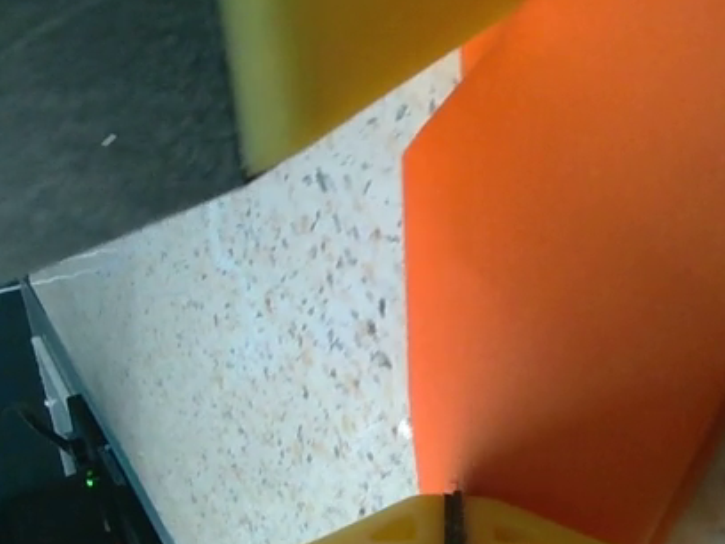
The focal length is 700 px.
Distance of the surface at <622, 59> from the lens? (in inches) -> 2.7
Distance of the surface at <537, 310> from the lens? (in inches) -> 3.3
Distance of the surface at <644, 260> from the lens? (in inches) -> 2.9
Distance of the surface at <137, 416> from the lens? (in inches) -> 15.0
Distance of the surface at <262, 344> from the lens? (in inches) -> 7.8
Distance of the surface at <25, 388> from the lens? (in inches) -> 30.5
